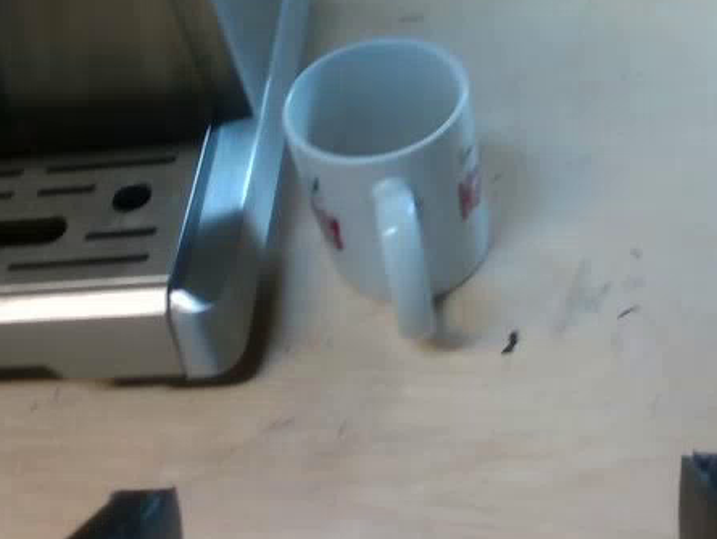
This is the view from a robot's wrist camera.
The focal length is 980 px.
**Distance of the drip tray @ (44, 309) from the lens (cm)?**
43.6 cm

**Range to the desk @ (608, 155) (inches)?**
20.1 in

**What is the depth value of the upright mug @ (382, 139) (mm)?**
476 mm

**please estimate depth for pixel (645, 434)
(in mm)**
398 mm

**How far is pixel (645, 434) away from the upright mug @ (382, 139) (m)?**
0.185 m

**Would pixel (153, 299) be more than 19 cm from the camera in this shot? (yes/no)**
Yes

